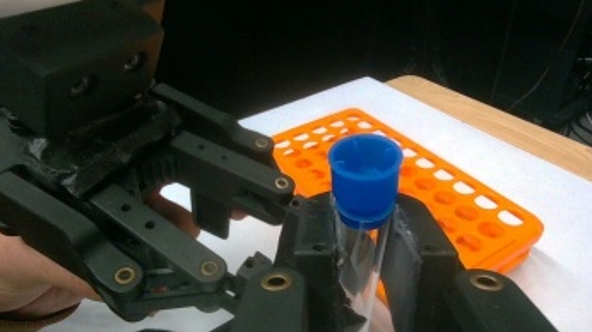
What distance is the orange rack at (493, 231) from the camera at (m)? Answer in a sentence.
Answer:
The camera sees the orange rack at (493, 231) at a depth of 0.271 m.
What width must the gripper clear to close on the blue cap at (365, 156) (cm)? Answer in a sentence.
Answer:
To fit around the blue cap at (365, 156), the fingers should spread 1.2 cm.
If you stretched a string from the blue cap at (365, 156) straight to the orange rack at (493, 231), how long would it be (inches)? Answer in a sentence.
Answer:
The distance separating the blue cap at (365, 156) and the orange rack at (493, 231) is roughly 9.0 in.
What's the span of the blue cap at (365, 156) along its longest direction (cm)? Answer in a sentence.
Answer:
The true length of the blue cap at (365, 156), not its pixel size, is 1.9 cm.
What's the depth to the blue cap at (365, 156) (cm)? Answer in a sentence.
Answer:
Along the camera's viewing axis, the blue cap at (365, 156) is 7.5 cm out.
